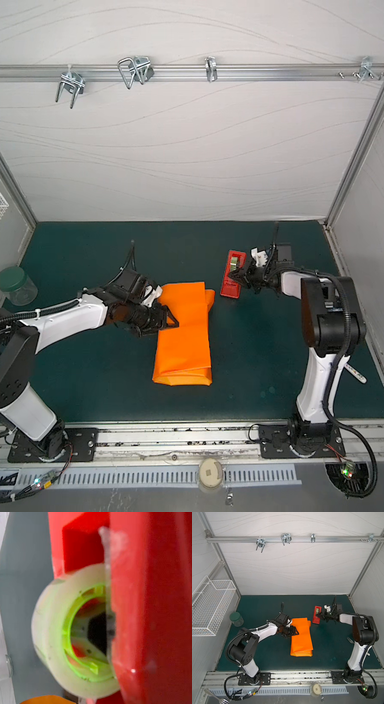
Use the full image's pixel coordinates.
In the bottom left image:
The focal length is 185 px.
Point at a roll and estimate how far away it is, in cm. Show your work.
Pixel: (51, 631)
Edges: (69, 573), (78, 696)
Span in pixels = √((78 - 69)² + (696 - 573)²) = 123 px
Actual span ≈ 4.2 cm
Depth = focal length × actual span / span in pixels = 185 × 4.2 / 123 = 6.3 cm
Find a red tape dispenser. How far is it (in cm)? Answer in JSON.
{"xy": [191, 614], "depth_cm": 5.6}
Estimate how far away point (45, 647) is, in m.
0.063
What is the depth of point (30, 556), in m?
0.325
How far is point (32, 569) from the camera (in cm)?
32.9
